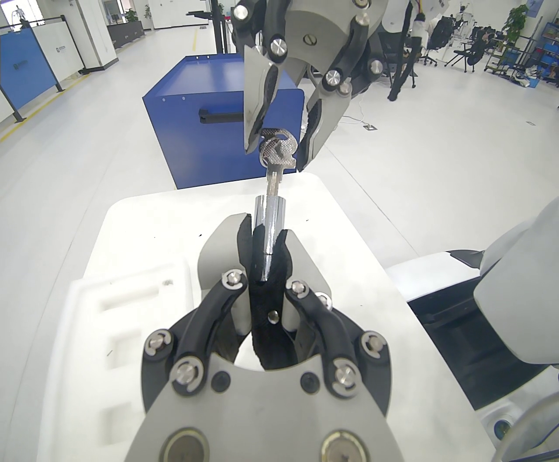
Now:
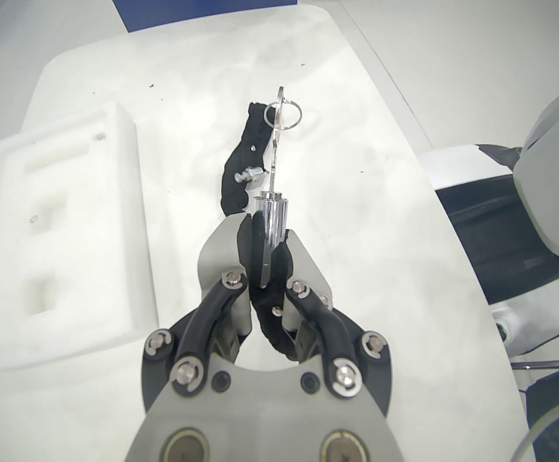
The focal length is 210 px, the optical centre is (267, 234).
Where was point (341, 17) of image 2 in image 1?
[320, 150]
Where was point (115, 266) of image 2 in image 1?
hidden
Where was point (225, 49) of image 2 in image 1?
[251, 207]
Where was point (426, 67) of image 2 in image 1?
[391, 183]
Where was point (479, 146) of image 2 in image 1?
[450, 252]
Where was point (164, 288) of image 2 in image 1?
hidden
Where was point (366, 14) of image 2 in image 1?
[338, 147]
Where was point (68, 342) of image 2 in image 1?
out of view
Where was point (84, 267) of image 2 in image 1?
hidden
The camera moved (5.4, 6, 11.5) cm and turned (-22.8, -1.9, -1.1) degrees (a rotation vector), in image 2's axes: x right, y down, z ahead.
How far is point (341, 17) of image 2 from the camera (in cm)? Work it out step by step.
Same point in image 1: (320, 150)
Lens distortion: too large to triangulate
Estimated depth: about 137.8 cm
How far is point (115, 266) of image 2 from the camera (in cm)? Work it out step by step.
Same point in image 1: hidden, so can't triangulate
Estimated depth: about 19.9 cm
